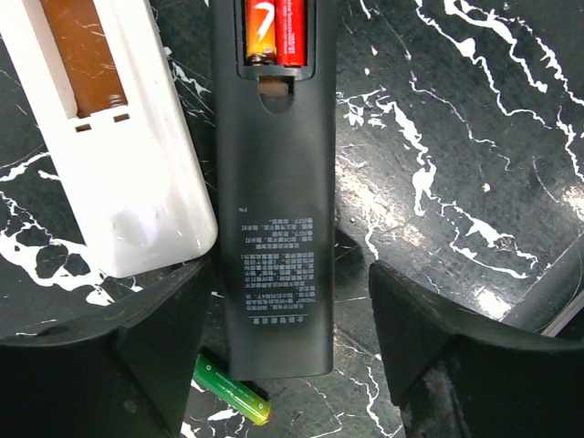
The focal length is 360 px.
the white remote seen at (119,155)–the green battery seen at (233,391) distance: 4.4 inches.
camera range to the black remote seen at (274,228): 5.3 inches.
pixel (332,325) distance from viewpoint: 6.0 inches.
the green battery seen at (233,391) z distance from camera: 6.3 inches.
closest to lens, the white remote seen at (119,155) or pixel (323,382): The white remote seen at (119,155).
